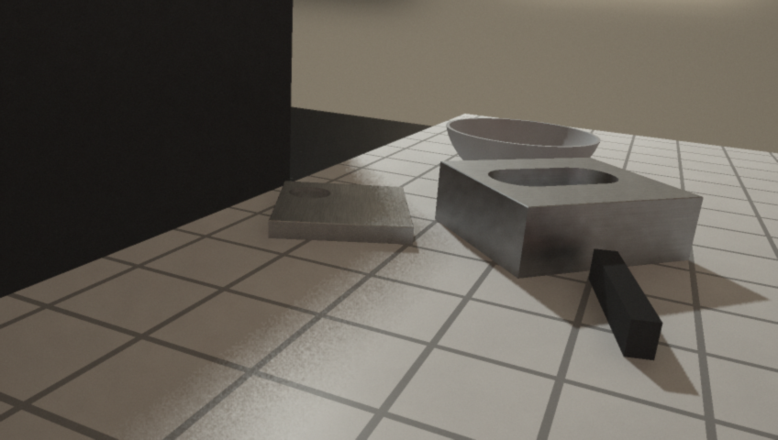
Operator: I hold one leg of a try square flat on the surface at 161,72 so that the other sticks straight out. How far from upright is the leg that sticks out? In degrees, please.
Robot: 90°
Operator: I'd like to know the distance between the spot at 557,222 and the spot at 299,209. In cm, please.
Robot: 15.7 cm
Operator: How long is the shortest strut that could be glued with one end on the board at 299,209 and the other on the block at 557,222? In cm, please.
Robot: 2.0 cm
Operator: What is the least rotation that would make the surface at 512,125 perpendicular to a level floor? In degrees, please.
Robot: 20°
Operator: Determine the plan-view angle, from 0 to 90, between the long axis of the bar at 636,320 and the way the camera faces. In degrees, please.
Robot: 6°
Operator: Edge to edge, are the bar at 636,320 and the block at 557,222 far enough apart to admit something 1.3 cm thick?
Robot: no
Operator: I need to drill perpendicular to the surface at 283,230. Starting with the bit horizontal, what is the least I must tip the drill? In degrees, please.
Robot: 0°
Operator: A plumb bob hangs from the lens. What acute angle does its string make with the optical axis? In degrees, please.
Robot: 72°
